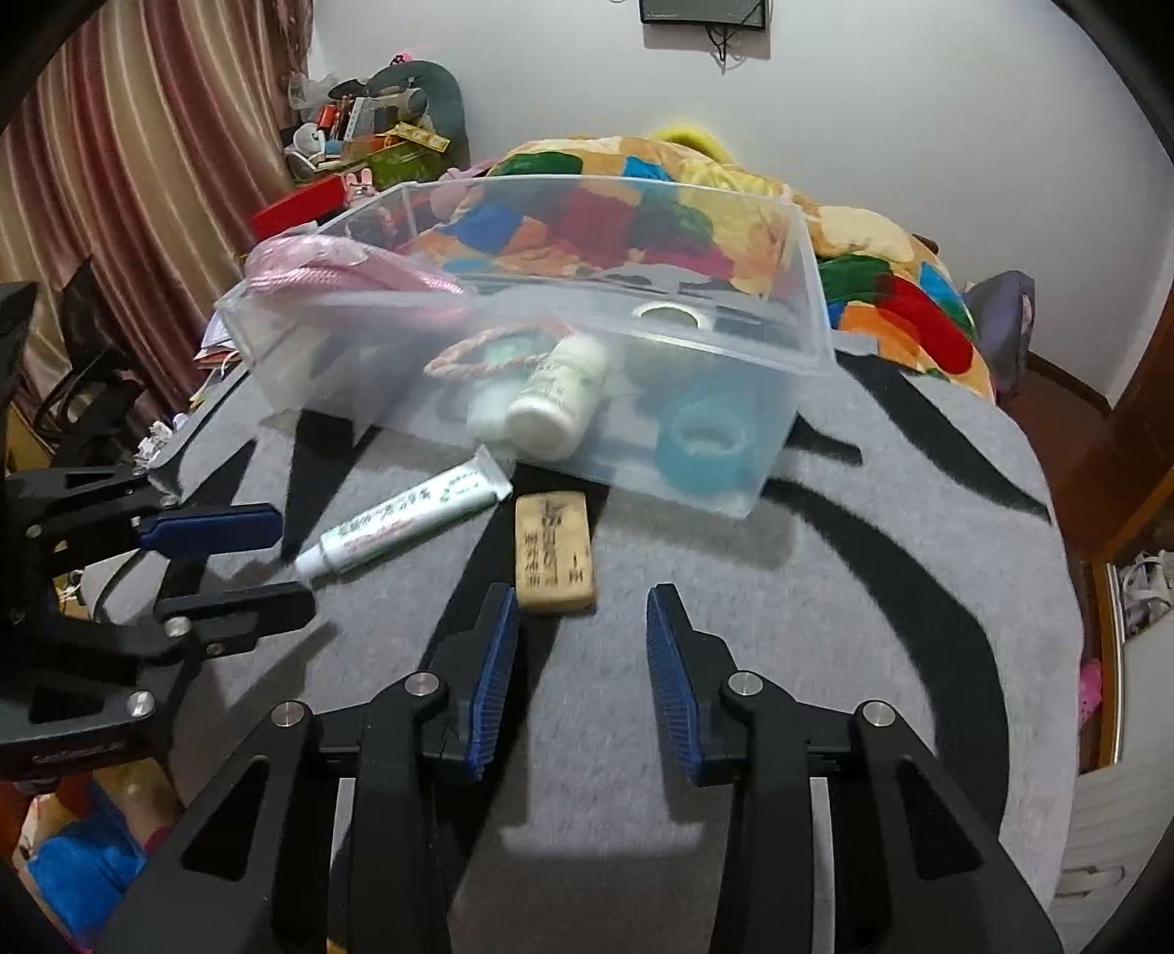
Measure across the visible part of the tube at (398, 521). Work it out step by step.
True span ≈ 1.8 cm
Opposite edges: (386, 499), (410, 542)
Span in pixels = √((410 - 386)² + (542 - 499)²) = 49 px
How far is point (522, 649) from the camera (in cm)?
13.1
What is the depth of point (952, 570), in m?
0.128
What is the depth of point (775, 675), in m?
0.119
